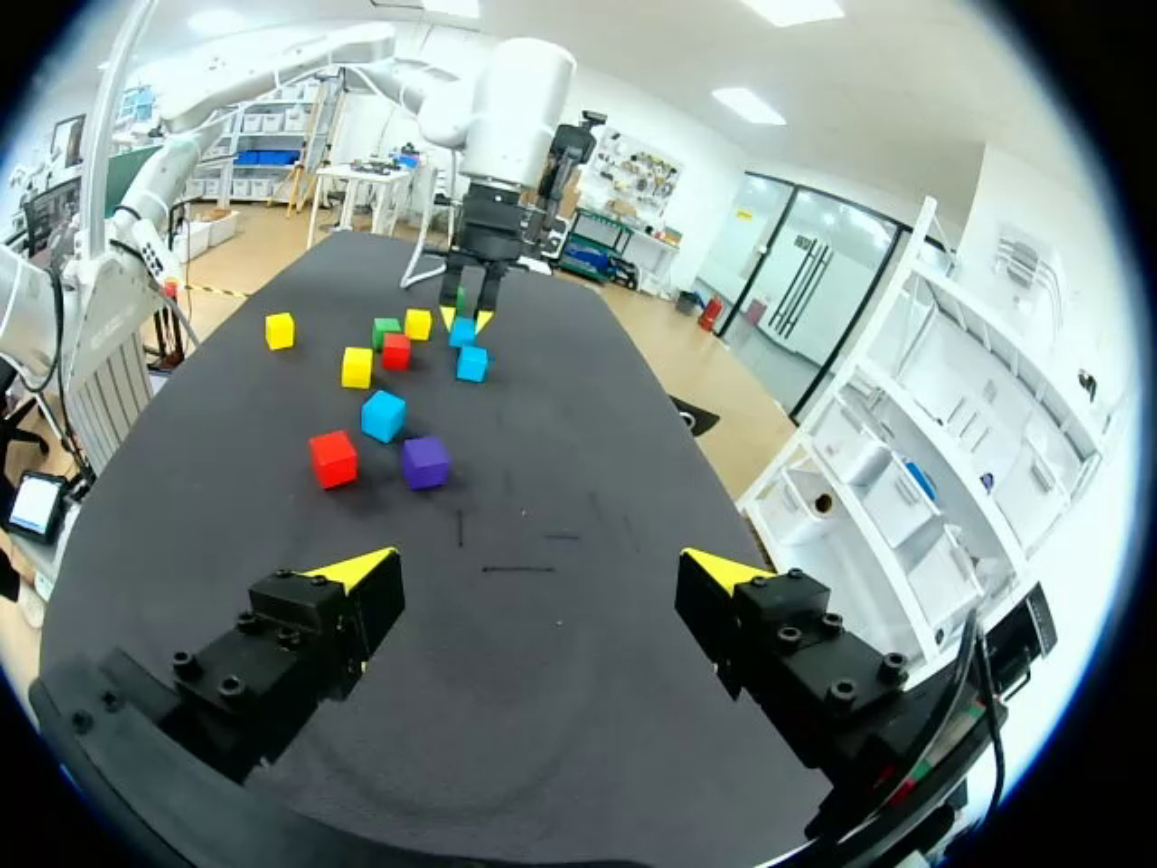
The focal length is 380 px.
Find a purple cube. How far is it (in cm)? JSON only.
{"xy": [423, 456], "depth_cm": 28.7}
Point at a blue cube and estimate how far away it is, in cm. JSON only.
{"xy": [384, 415], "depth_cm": 30.8}
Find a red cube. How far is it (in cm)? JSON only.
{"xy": [335, 456], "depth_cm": 25.1}
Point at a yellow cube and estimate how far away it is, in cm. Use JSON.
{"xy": [279, 324], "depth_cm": 34.4}
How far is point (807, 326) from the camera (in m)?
3.13
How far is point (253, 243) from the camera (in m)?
2.20
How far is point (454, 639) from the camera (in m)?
0.21
